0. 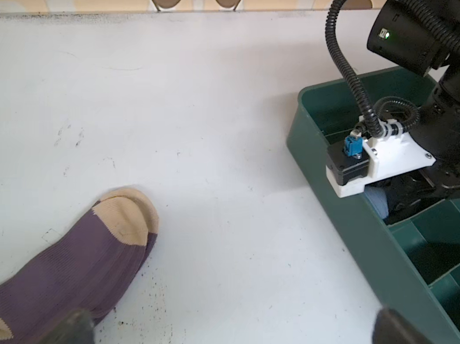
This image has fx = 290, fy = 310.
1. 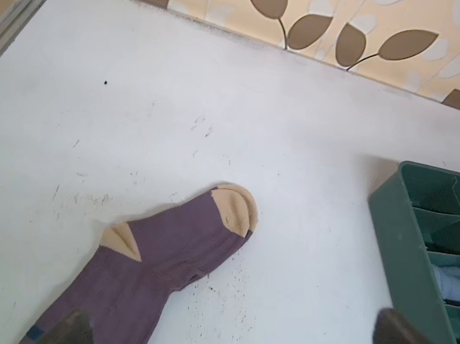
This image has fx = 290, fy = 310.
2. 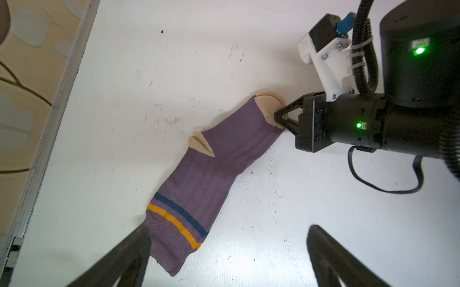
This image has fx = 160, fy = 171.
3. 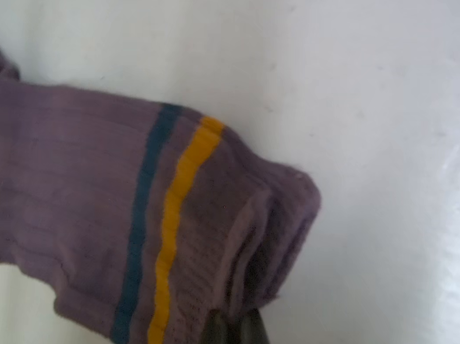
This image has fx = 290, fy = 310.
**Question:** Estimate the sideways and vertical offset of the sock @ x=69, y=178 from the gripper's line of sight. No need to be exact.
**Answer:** Left 3 inches; up 1 inch

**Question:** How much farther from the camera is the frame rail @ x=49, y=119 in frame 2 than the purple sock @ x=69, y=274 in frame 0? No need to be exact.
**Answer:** 2 inches

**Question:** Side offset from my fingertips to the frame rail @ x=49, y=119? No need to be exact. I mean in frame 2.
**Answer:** Left 14 inches

